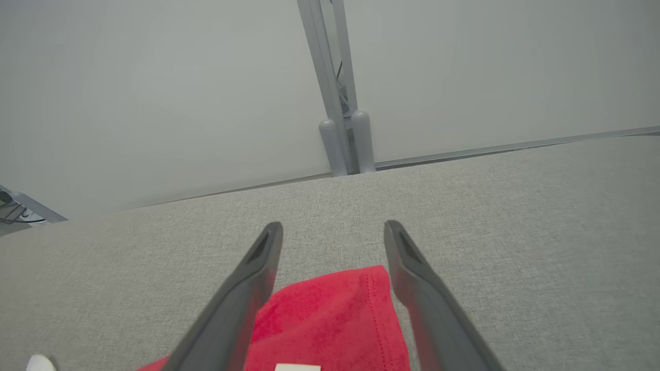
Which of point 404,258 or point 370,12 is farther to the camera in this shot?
point 370,12

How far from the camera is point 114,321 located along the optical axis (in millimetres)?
218

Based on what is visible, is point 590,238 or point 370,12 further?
point 370,12

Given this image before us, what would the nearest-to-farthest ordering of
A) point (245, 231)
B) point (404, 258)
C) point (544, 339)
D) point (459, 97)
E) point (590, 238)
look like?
1. point (404, 258)
2. point (544, 339)
3. point (590, 238)
4. point (245, 231)
5. point (459, 97)

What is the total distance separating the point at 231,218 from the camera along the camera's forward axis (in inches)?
11.12

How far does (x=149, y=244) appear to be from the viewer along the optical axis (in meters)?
0.28

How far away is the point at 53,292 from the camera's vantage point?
264mm

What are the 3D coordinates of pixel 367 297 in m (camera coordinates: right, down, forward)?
(0.027, 0.077, 0.175)

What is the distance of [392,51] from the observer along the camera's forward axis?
0.46 m

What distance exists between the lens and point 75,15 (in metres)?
0.39

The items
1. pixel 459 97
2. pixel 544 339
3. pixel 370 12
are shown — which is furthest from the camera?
pixel 459 97

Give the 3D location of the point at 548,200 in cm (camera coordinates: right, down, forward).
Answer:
(19.5, 1.4, 22.1)

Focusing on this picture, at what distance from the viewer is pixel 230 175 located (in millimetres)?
681

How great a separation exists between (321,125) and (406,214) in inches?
14.64

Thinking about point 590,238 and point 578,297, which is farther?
point 590,238

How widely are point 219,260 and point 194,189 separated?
0.56 meters

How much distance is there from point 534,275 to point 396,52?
415 millimetres

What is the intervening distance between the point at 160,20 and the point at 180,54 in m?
0.06

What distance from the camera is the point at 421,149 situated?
0.64 meters

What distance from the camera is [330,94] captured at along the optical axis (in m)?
0.52

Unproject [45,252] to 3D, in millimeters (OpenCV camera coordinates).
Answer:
(-385, 92, 327)

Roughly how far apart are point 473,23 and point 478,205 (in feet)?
1.19

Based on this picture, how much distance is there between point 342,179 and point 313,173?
0.39 m
